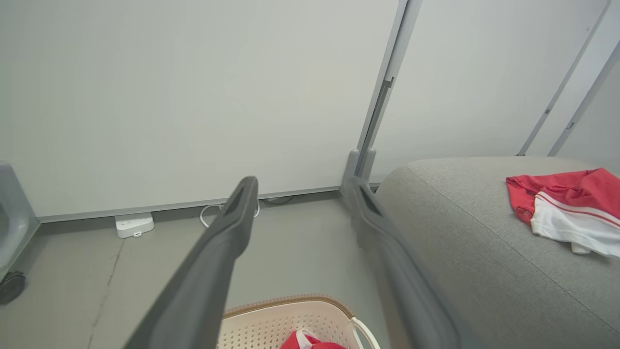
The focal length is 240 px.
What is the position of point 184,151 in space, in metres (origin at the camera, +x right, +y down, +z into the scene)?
(-0.343, -0.042, 0.638)

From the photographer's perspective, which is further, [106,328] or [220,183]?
[220,183]

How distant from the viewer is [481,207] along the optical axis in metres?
0.439

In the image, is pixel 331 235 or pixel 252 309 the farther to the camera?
pixel 331 235

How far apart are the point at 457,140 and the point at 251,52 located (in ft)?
3.201

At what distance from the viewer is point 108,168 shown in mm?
583

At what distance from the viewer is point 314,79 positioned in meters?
0.674

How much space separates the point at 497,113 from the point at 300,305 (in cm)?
120.6

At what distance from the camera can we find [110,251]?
0.614m

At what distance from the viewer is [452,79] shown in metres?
0.864

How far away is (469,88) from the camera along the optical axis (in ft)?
3.024

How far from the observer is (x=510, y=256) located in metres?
0.365

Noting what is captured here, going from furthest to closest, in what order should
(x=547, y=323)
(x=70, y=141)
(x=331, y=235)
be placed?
(x=331, y=235), (x=70, y=141), (x=547, y=323)

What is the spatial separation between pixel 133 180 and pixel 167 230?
18.8 cm

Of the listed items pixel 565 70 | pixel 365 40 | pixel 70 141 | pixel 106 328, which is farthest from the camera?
pixel 565 70

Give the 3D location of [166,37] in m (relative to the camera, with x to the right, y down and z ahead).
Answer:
(-0.312, -0.281, 0.496)

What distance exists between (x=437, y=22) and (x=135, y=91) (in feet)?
2.842

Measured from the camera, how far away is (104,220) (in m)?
0.702

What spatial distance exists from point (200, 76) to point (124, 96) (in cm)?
17.3

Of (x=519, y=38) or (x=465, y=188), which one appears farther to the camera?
(x=519, y=38)

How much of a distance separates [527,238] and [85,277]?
932 mm

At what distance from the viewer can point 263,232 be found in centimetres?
76.8

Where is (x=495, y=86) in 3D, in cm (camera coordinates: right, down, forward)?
(78.2, -34.4, 96.9)
